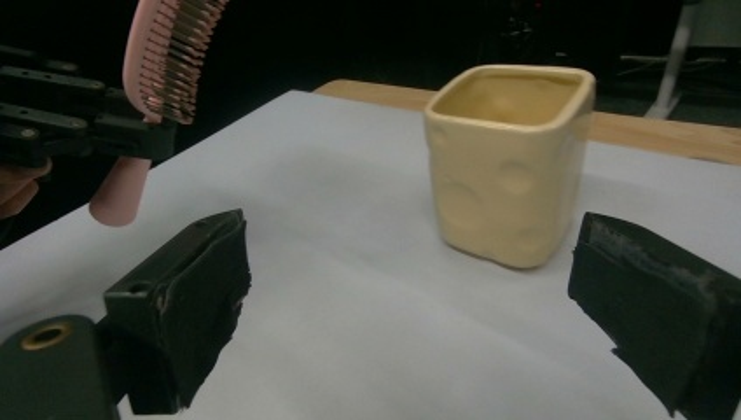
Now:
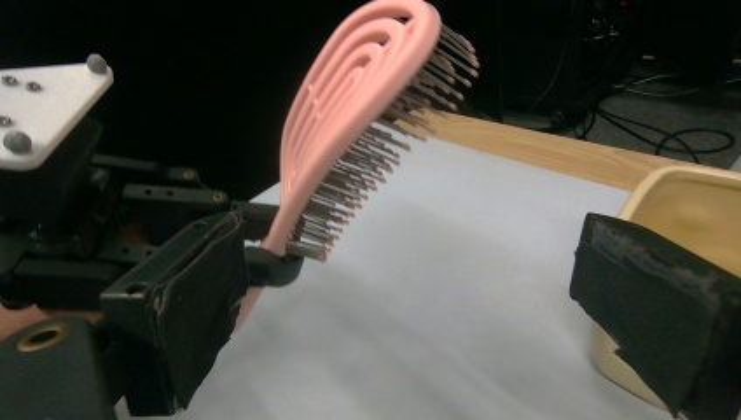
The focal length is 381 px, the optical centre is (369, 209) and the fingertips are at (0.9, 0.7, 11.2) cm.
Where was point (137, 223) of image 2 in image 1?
[13, 98]
